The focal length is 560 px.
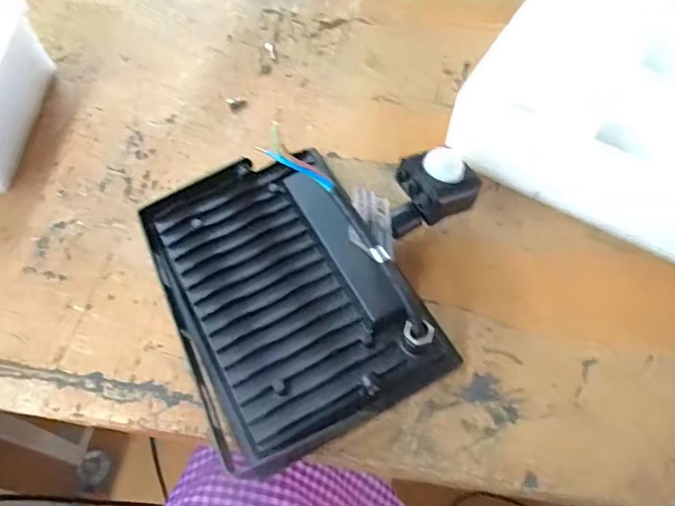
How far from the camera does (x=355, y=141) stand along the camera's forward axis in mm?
417

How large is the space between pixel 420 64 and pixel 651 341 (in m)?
0.267

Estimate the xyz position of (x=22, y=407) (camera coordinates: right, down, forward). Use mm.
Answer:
(-180, 88, 319)

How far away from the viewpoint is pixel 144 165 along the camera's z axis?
405mm

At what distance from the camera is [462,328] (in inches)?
13.24

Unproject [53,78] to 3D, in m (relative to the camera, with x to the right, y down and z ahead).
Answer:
(-0.230, -0.142, 0.453)

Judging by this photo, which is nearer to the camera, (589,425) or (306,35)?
(589,425)

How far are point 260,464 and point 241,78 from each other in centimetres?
29.9

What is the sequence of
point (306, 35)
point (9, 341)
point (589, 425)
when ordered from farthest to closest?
point (306, 35) > point (9, 341) > point (589, 425)

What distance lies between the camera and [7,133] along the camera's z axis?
401mm

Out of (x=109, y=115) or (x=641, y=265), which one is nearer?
(x=641, y=265)

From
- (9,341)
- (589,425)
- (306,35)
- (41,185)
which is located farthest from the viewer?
(306,35)

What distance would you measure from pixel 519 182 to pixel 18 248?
0.335 metres

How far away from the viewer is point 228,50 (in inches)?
18.23

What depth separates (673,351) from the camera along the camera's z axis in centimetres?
31.6

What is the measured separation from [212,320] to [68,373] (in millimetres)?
92

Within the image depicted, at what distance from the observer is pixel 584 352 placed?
32.4cm

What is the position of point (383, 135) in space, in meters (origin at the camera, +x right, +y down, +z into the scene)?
(0.034, -0.088, 0.418)

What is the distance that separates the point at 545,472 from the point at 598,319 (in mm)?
96

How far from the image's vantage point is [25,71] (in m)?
0.410

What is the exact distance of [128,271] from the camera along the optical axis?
1.190 ft

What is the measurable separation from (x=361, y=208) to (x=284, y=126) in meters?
0.124

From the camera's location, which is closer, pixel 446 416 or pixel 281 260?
pixel 446 416
